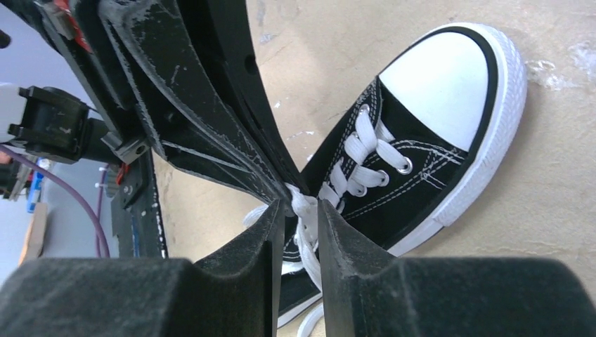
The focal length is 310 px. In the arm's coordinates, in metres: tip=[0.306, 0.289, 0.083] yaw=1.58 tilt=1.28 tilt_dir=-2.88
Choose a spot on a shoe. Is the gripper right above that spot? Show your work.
Shoe: at (404, 163)
Going straight down, the gripper lands at: (371, 221)
Error right in the picture: about 0.039 m
Error up in the picture: about 0.023 m
Picture right, in the arm's axes = (cos(yaw), sin(yaw)) = (cos(1.58), sin(1.58)) = (-0.009, 1.000)
Picture up, in the arm's axes = (-sin(yaw), cos(yaw)) = (-1.000, -0.009)
Move = error right * picture right + error up * picture up = 0.039 * (-0.009, 1.000) + 0.023 * (-1.000, -0.009) = (-0.023, 0.039) m
Goal = tip + move = (0.306, 0.289) + (-0.023, 0.039) = (0.283, 0.328) m
Length of the move = sqrt((-0.023)^2 + 0.039^2) = 0.045 m
Lined up (within 0.02 m)? 0.045 >= 0.02, so no
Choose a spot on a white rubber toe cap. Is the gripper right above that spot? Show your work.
White rubber toe cap: at (435, 78)
Going straight down, the gripper lands at: (371, 221)
Error right in the picture: about 0.062 m
Error up in the picture: about 0.061 m
Picture right, in the arm's axes = (cos(yaw), sin(yaw)) = (cos(1.58), sin(1.58)) = (-0.009, 1.000)
Picture up, in the arm's axes = (-sin(yaw), cos(yaw)) = (-1.000, -0.009)
Move = error right * picture right + error up * picture up = 0.062 * (-0.009, 1.000) + 0.061 * (-1.000, -0.009) = (-0.062, 0.061) m
Goal = tip + move = (0.306, 0.289) + (-0.062, 0.061) = (0.244, 0.350) m
Length of the move = sqrt((-0.062)^2 + 0.061^2) = 0.087 m
Lined up (within 0.02 m)? 0.087 >= 0.02, so no
